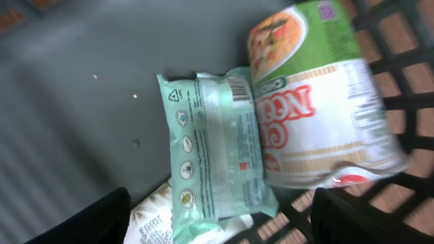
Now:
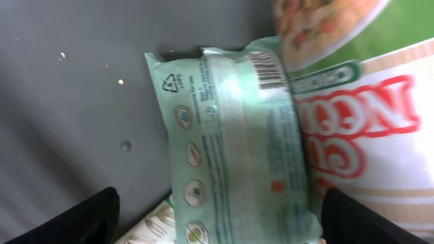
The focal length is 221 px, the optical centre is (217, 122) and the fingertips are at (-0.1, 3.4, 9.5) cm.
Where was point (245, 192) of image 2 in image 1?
[222, 167]
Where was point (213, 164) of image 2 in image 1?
[200, 149]
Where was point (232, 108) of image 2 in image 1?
[214, 112]
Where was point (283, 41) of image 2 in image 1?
[250, 64]
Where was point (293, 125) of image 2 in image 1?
[254, 125]
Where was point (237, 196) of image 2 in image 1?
[217, 170]
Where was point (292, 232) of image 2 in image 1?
[253, 198]
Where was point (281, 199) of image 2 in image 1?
[246, 175]
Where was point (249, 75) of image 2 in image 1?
[227, 92]
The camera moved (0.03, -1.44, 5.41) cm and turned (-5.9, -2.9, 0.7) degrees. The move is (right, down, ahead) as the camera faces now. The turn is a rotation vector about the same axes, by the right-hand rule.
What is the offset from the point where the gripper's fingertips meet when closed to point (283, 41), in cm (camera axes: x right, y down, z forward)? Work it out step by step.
Same point in image 1: (250, 64)
Lens distortion: small
Corrected for the turn = (250, 64) rotated by (5.9, 2.9, -0.7) degrees = (262, 38)
Shift in x = 262 - 283 = -21 px
Pixels from centre = 262 - 217 = 45 px
Depth = (focal length * move right - pixels from centre * move ahead) / shift = (221 * 0.03 - 45 * 5.41) / (-21) = (6.63 - 243.45) / (-21) = -236.82 / (-21) = 11.3 cm
Right of the camera = (x - centre x) * depth / focal length = (283 - 217) * 11.3 / 221 = 3.4 cm
Down from the camera = (y - centre y) * depth / focal length = (41 - 122) * 11.3 / 221 = -4.1 cm
Offset = (right, down, depth) - fingertips = (3.4, -4.1, 11.3) - (-0.1, 3.4, 9.5) = (3.5, -7.5, 1.8) cm
If I closed now, would that point be between the fingertips? no
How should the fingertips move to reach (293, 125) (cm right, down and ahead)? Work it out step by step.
Same point in image 1: (254, 125)
Lens distortion: small, but there's too little parallax to triangulate reliably
Depth ~ 9.9 cm
Right of the camera = (x - centre x) * depth / focal length = (293 - 217) * 9.9 / 221 = 3.4 cm
Down from the camera = (y - centre y) * depth / focal length = (125 - 122) * 9.9 / 221 = 0.1 cm
Offset = (right, down, depth) - fingertips = (3.4, 0.1, 9.9) - (-0.1, 3.4, 9.5) = (3.5, -3.3, 0.4) cm
If I closed now, would that point be between the fingertips? no
